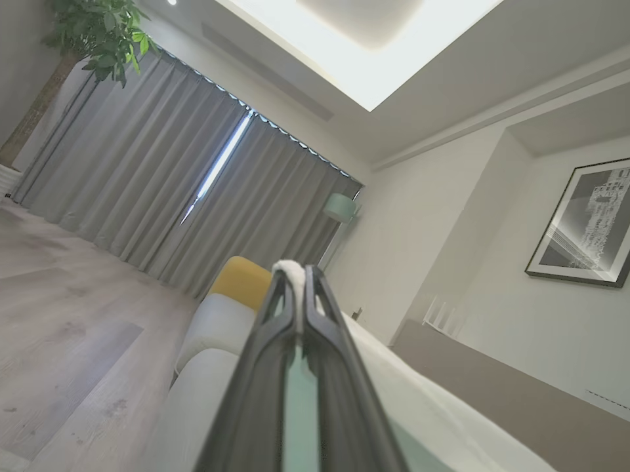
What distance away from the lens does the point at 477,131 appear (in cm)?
221.5

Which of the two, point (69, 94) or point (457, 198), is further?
point (69, 94)

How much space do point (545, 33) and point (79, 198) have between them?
12.220 ft

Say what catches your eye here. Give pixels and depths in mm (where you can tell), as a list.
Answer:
- garment (433, 406)
- wood floor (8, 294): 1363 mm

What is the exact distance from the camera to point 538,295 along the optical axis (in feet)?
4.824

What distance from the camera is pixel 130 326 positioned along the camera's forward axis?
1802 millimetres

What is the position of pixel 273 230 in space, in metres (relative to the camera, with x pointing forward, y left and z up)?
(3.476, 0.450, 0.061)

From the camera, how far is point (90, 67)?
2331mm

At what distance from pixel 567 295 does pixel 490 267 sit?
0.469 m

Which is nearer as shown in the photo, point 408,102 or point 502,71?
point 502,71

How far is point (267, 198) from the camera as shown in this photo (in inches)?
136.19

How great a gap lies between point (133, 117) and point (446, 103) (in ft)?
9.352

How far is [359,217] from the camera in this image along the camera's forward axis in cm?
333.0

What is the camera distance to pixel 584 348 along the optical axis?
1188 mm

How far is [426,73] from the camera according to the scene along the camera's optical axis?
221.1 cm

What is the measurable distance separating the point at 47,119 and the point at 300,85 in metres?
2.311

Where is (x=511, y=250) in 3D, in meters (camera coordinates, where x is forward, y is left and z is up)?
(1.759, -1.050, -0.077)

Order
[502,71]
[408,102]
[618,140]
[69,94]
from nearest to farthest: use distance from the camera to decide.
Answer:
[618,140]
[502,71]
[408,102]
[69,94]
